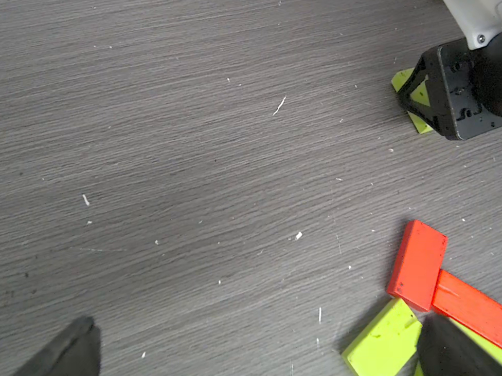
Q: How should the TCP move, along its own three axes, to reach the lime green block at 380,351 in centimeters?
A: right: 8.9, down: 14.4, forward: 9.2
